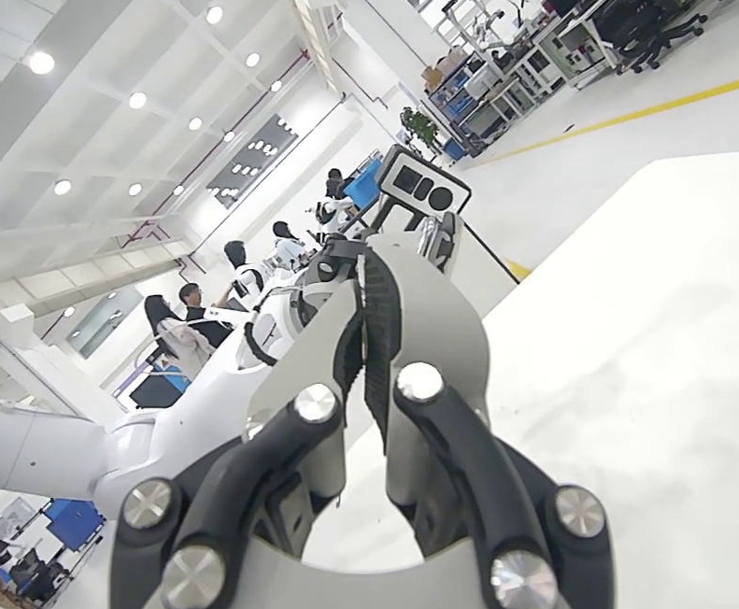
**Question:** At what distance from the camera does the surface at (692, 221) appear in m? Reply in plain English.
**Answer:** By my estimate, the surface at (692, 221) is 0.45 meters from the camera.

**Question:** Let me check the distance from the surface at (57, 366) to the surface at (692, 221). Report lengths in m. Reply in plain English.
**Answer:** The segment joining the surface at (57, 366) and the surface at (692, 221) has a length of 5.83 meters.

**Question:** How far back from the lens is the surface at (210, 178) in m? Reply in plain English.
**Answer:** By my estimate, the surface at (210, 178) is 6.18 meters from the camera.

